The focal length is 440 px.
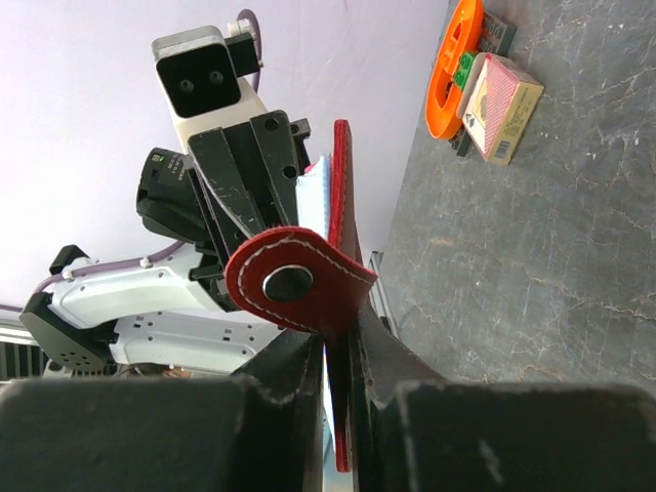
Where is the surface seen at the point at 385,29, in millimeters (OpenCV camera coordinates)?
(93, -346, 702)

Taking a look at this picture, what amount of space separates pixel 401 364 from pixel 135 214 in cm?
80.6

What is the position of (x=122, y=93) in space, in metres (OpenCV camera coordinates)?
(-0.334, -0.247, 0.728)

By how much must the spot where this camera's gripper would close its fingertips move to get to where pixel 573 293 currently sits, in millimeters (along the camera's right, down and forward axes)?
(137, 10, 97)

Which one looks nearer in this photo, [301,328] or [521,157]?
[301,328]

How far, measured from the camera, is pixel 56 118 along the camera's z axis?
0.739 metres

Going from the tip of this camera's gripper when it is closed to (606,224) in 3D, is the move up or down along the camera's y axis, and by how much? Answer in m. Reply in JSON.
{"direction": "up", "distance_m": 0.028}

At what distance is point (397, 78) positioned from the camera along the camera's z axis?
0.729 metres

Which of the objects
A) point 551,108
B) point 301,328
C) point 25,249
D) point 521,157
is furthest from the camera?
point 25,249

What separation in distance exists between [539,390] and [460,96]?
0.435 metres

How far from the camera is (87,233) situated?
81.4 cm

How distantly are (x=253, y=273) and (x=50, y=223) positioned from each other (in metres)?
0.869

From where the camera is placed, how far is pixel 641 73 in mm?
224

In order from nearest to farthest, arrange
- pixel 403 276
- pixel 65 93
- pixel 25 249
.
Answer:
pixel 403 276
pixel 65 93
pixel 25 249

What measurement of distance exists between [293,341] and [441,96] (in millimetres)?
469

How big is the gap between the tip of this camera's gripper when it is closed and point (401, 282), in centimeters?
47.8

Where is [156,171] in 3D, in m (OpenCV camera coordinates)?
(-0.127, -0.055, 0.332)

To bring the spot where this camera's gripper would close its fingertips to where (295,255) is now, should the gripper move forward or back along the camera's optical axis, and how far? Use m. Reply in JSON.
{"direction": "back", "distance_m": 0.064}

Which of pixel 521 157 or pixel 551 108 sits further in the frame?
pixel 521 157

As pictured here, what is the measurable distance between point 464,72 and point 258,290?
398 mm

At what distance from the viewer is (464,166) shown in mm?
449

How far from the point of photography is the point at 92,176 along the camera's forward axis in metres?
0.776

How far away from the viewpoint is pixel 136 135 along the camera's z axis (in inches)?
29.64

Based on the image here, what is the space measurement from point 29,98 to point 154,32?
235 millimetres

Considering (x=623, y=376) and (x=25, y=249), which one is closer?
(x=623, y=376)

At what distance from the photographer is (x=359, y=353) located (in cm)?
9.1

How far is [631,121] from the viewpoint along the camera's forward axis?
0.224m
